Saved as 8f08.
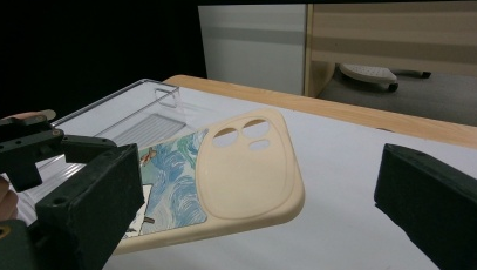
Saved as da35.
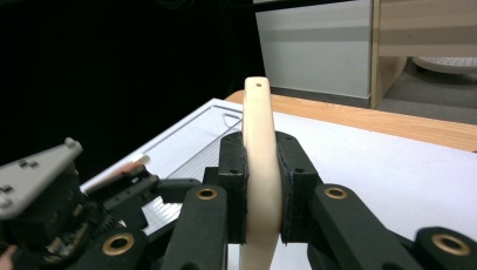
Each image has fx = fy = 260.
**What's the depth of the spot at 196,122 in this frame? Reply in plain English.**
Maybe 24.3in.

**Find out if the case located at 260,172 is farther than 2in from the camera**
Yes

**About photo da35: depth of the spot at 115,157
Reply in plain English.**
About 48.9in.

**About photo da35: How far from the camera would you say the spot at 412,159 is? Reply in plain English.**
Somewhere near 14.0in.

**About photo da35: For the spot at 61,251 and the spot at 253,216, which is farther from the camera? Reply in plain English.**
I think the spot at 61,251.

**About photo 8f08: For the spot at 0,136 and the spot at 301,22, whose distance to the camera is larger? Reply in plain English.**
The spot at 301,22 is the more distant one.

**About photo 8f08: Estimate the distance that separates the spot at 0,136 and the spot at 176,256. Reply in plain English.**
That's roughly 7.1in.

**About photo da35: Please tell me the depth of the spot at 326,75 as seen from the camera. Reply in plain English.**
62.6in.

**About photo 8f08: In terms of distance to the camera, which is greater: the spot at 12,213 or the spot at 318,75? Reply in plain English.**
Probably the spot at 318,75.

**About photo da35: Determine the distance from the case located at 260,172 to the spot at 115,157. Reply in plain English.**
About 51.6in.

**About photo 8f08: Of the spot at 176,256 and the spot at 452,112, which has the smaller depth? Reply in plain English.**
The spot at 176,256 is nearer.

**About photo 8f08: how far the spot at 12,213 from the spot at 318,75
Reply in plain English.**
Just about 67.5in.

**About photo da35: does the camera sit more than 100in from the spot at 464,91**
No

